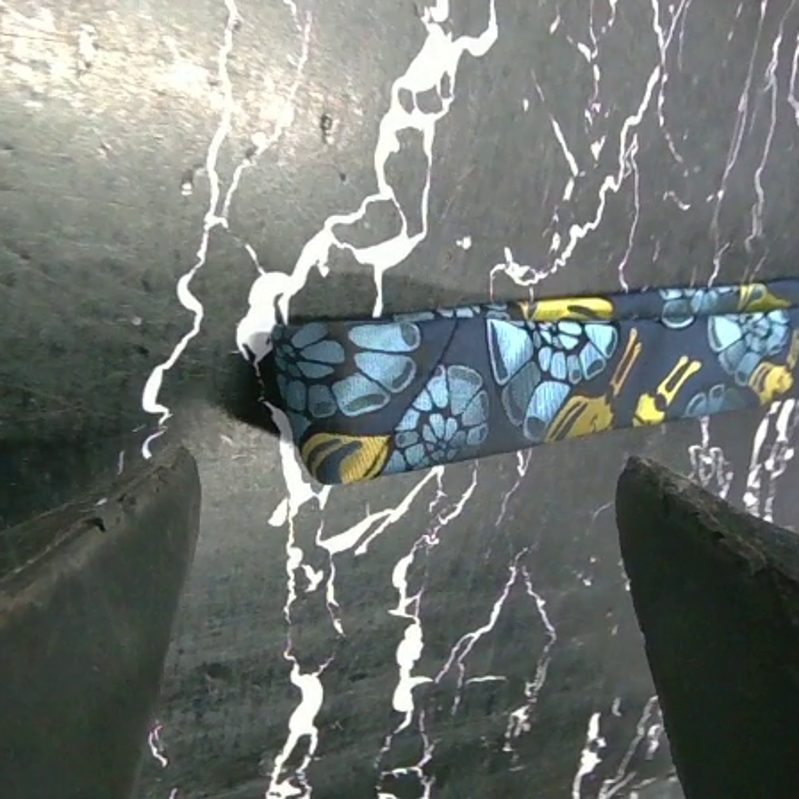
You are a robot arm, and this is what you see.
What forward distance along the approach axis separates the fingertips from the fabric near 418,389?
2.8 cm.
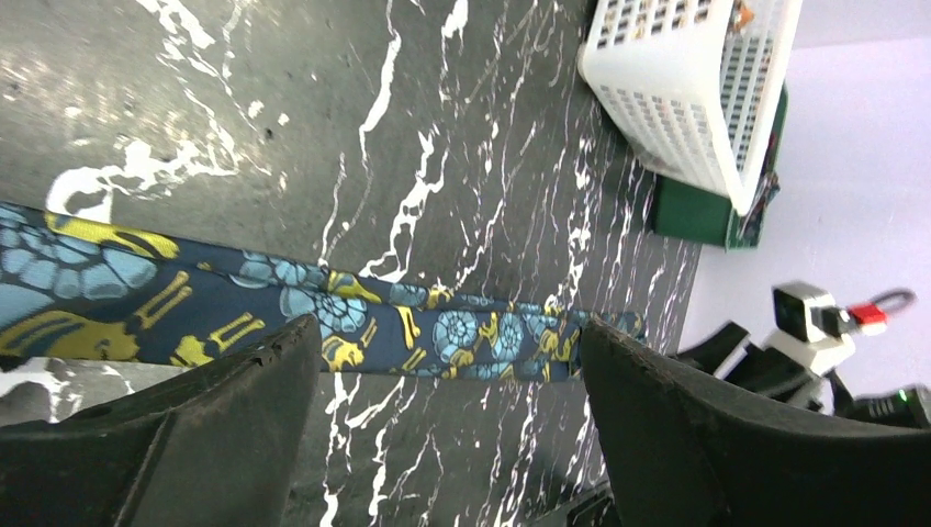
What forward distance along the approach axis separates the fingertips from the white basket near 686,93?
18.7 cm.
